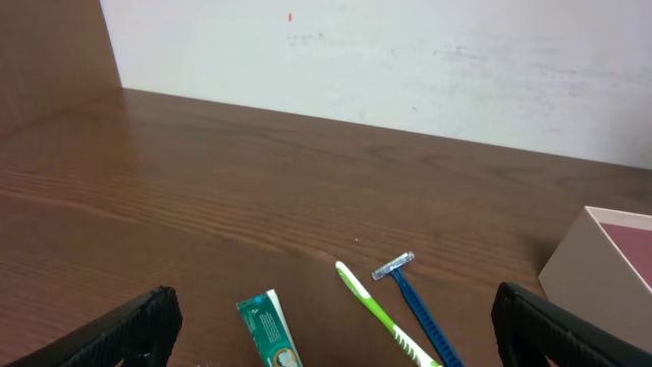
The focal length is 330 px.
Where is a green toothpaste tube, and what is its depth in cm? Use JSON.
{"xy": [261, 311], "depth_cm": 26.3}
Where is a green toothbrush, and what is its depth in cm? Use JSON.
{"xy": [415, 352], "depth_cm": 24.5}
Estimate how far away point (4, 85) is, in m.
0.472
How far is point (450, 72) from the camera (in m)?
0.536
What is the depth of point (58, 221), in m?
0.342
